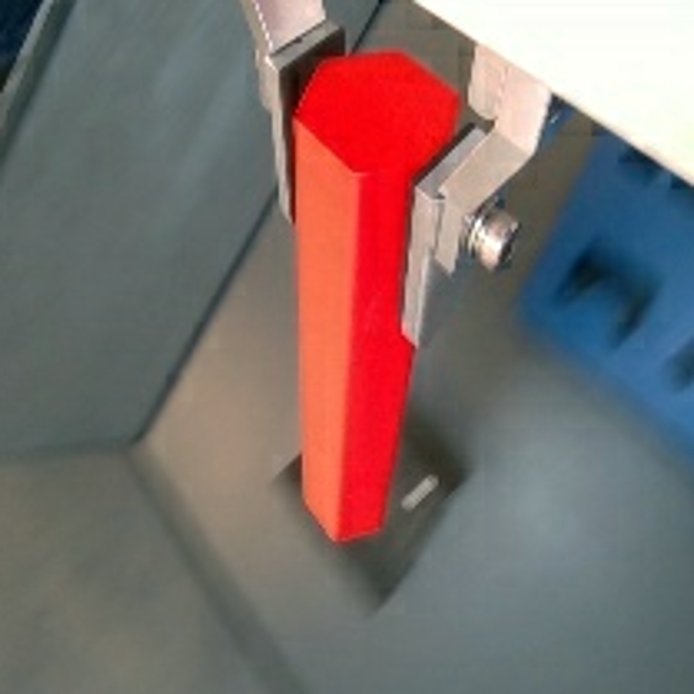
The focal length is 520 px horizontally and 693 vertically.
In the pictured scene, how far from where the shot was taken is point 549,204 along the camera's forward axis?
412 mm

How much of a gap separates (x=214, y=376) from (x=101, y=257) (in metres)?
0.137

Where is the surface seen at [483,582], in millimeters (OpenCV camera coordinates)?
(109, 142, 416)

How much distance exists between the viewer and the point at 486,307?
1.400 feet

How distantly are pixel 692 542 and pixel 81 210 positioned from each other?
0.538 m

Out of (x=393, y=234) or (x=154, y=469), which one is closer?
(x=393, y=234)

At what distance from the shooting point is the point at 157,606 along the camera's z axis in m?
0.485

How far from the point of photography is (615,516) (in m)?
0.383

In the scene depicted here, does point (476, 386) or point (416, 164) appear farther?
point (476, 386)

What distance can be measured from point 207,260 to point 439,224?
432mm

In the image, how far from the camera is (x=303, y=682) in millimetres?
471

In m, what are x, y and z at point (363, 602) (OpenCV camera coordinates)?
(0.015, 0.168, 0.453)

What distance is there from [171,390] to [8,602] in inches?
8.03

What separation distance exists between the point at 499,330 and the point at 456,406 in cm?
5.9

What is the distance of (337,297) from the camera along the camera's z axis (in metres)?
0.140

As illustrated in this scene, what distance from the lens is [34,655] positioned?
45.0cm

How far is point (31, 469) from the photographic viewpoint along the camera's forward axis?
53.0 cm

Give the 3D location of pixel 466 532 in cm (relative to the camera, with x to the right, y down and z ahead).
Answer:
(9.8, 11.4, 42.3)

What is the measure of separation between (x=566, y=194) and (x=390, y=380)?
0.306 metres

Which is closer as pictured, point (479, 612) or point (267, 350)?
point (479, 612)

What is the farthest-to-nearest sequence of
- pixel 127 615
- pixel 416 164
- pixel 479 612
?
pixel 127 615 > pixel 479 612 > pixel 416 164

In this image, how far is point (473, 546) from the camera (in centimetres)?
42.1

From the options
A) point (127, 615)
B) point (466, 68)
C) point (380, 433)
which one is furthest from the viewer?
point (127, 615)
